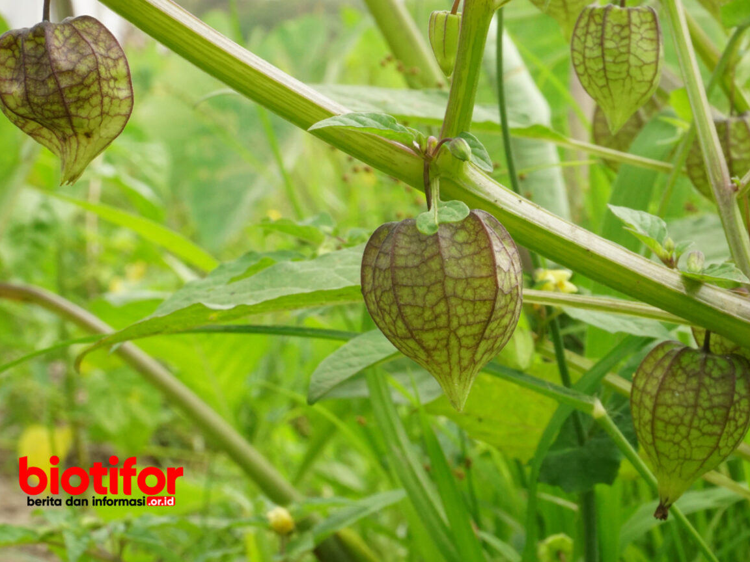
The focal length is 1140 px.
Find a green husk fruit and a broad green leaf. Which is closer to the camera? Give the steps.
Green husk fruit: at (444, 294), depth ≈ 17.3 cm
Broad green leaf: at (251, 292), depth ≈ 22.0 cm
Comparison: 17.3 < 22.0
Closer to the camera: green husk fruit
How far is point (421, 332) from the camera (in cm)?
17.4
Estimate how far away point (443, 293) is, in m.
0.173
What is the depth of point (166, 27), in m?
0.180
